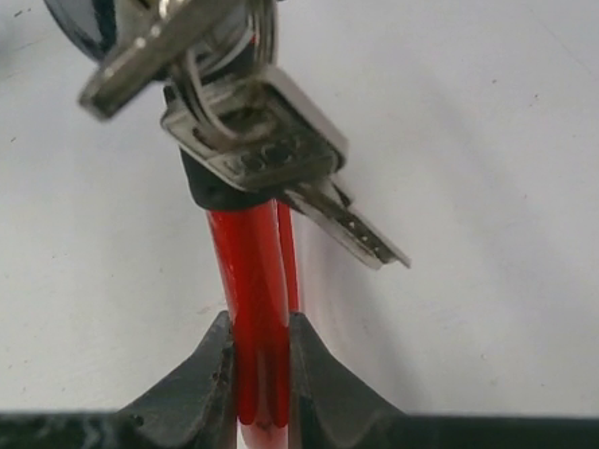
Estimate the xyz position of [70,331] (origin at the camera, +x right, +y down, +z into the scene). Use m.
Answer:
(-0.132, 0.062, 0.291)

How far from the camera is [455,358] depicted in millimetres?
240

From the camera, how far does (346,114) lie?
34.7cm

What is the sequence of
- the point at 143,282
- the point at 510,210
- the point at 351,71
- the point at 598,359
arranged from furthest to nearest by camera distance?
1. the point at 351,71
2. the point at 143,282
3. the point at 510,210
4. the point at 598,359

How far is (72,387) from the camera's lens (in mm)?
269

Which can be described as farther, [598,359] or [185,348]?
[185,348]

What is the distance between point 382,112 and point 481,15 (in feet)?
0.35

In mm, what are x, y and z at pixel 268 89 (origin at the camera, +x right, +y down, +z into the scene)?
(-5, -22, 88)

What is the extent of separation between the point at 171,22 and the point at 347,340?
20.5 cm

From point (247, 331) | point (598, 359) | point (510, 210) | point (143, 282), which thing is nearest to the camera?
point (247, 331)

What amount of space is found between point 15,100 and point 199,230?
250 mm

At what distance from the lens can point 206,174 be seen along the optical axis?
94mm

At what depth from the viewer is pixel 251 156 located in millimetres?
91

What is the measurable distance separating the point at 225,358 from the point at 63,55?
449 mm

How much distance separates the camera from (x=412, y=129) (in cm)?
32.8

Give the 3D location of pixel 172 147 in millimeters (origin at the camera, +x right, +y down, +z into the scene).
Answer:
(-88, -53, 364)

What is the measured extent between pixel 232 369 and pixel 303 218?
0.20 m

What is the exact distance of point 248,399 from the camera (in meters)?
0.12

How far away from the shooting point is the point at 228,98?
0.09 metres

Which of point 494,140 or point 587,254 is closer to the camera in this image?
point 587,254

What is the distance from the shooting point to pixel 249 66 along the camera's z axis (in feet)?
0.29

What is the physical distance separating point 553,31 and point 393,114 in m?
0.12

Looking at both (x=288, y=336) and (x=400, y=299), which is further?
(x=400, y=299)
